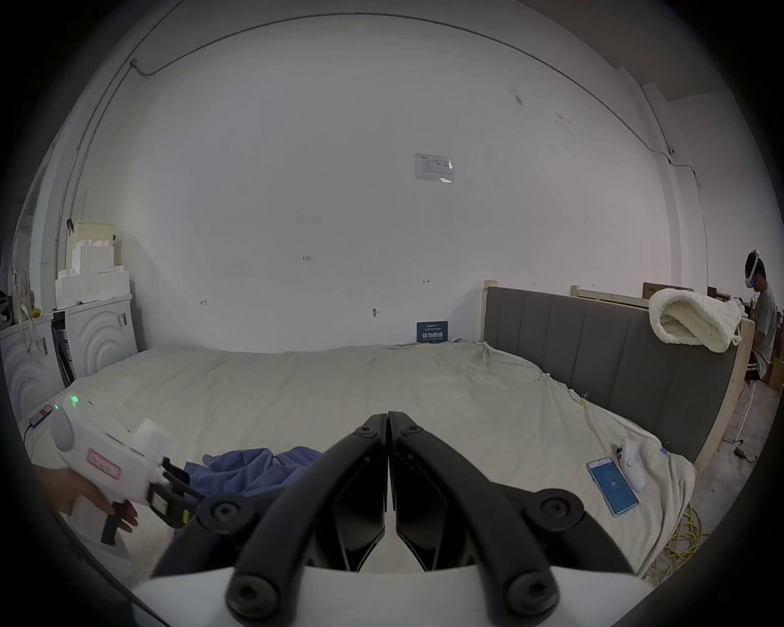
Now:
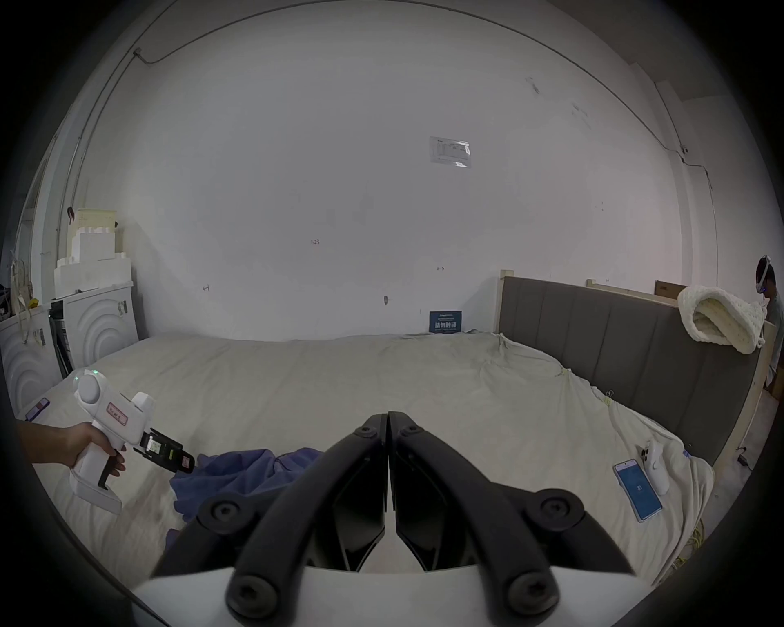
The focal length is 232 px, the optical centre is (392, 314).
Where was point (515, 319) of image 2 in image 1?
[497, 327]
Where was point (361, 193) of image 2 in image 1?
[349, 211]
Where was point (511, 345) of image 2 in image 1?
[493, 352]
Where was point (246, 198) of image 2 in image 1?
[241, 216]
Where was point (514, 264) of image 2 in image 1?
[498, 275]
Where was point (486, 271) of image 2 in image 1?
[471, 282]
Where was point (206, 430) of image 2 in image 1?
[209, 434]
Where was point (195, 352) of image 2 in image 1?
[194, 363]
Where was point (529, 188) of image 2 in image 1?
[512, 200]
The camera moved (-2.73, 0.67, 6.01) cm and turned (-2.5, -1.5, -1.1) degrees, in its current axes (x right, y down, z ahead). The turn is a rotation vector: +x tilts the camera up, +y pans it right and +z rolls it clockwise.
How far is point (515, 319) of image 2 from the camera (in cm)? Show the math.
Match in image 1: (497, 327)
Lens distortion: too large to triangulate
Estimated depth: about 96.3 cm
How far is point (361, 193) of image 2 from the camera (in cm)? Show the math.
Match in image 1: (349, 211)
Lens distortion: too large to triangulate
Estimated depth: about 101.0 cm
